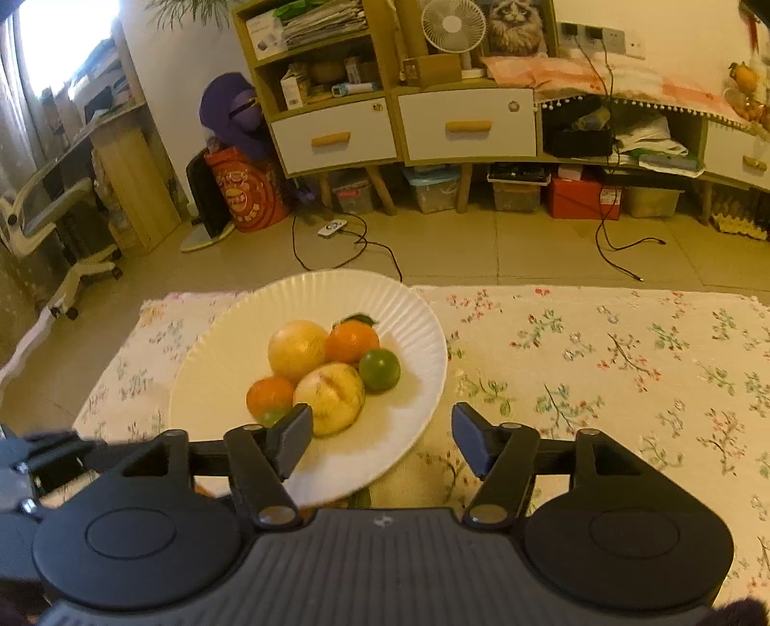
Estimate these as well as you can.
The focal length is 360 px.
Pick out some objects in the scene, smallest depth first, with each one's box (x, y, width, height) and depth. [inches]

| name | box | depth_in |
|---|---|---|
| yellow round fruit | [294, 363, 71, 73] | 8.3 |
| green lime | [359, 349, 42, 43] | 8.9 |
| orange tangerine | [246, 376, 49, 44] | 9.2 |
| orange tangerine | [326, 320, 54, 46] | 9.5 |
| yellow round fruit | [268, 320, 60, 63] | 10.0 |
| white plate | [169, 270, 278, 237] | 10.3 |
| brown cardboard box | [404, 53, 58, 35] | 29.0 |
| wooden cabinet | [398, 88, 139, 73] | 31.2 |
| clear plastic storage box | [621, 186, 62, 32] | 32.5 |
| red box | [548, 177, 74, 43] | 34.8 |
| wooden cabinet | [271, 98, 126, 78] | 35.4 |
| clear plastic storage box | [487, 163, 63, 49] | 36.7 |
| clear plastic storage box | [403, 166, 58, 48] | 40.1 |
| clear plastic storage box | [334, 170, 40, 45] | 42.9 |
| red bucket | [205, 147, 83, 85] | 45.5 |

